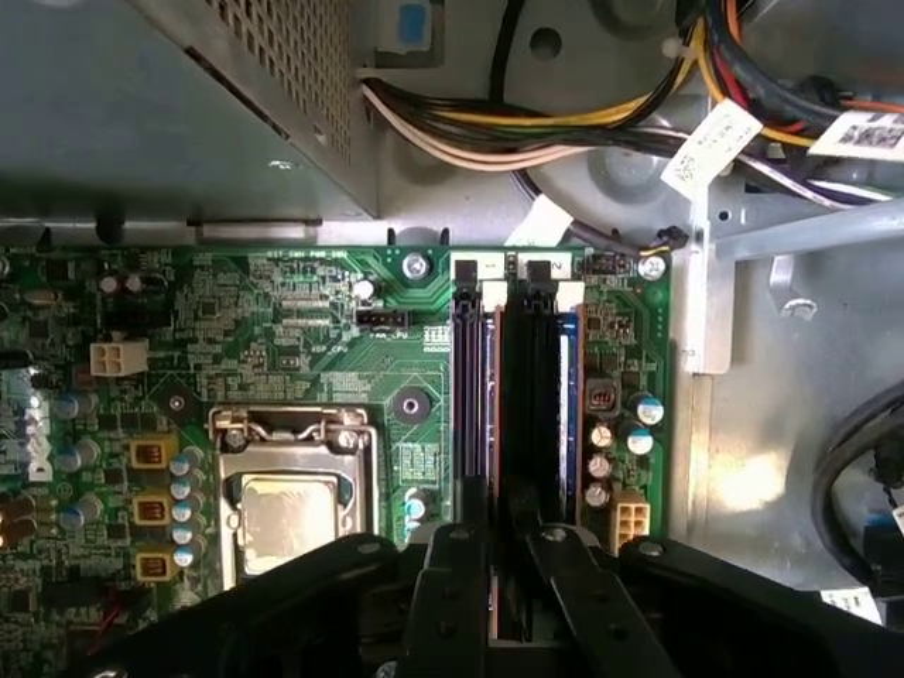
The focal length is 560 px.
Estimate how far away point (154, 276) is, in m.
0.175
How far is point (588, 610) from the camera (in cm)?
8.4
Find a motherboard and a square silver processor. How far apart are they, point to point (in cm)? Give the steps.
Motherboard: at (221, 410), depth ≈ 17.3 cm
Square silver processor: at (290, 512), depth ≈ 17.5 cm
Gap across the image ≈ 3.9 cm
Depth gap = 17.5 - 17.3 = 0.2 cm
Straight-line distance = sqrt(gap across the image^2 + depth gap^2) = sqrt(3.9^2 + 0.2^2) = 3.9 cm
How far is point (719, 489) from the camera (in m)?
0.194
